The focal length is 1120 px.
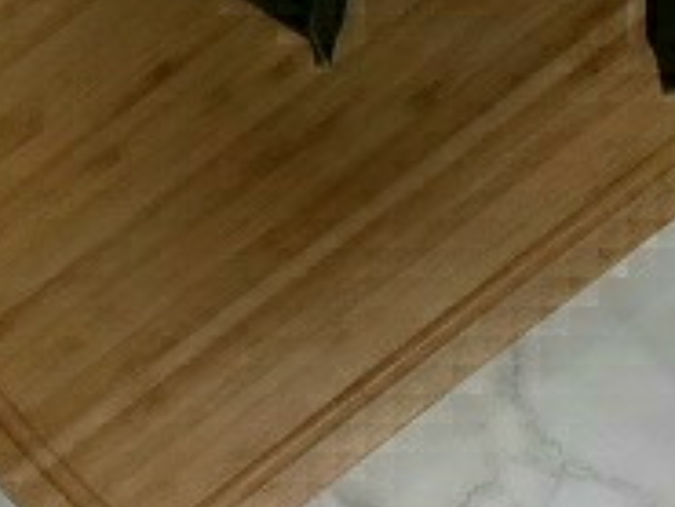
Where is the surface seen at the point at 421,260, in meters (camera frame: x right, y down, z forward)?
(0.032, 0.003, 0.436)

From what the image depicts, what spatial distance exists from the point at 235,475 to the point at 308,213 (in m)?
0.105

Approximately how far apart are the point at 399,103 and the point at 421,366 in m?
0.103

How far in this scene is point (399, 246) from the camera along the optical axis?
437mm

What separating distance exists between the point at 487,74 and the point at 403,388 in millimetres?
126

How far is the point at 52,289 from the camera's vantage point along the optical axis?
436 millimetres

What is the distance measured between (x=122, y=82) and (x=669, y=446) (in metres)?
0.256

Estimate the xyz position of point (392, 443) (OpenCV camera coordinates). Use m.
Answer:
(0.021, 0.074, 0.440)

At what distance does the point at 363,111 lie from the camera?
0.442 meters

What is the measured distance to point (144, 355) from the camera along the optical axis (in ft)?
1.418

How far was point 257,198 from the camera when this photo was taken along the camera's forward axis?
0.438 meters

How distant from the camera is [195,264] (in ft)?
1.430

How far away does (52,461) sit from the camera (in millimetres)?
429

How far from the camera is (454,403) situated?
0.442 meters

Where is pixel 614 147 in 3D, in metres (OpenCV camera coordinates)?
(0.107, -0.041, 0.441)

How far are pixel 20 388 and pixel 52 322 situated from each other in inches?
1.11

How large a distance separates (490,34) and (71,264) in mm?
188

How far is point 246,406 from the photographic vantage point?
43.0 cm
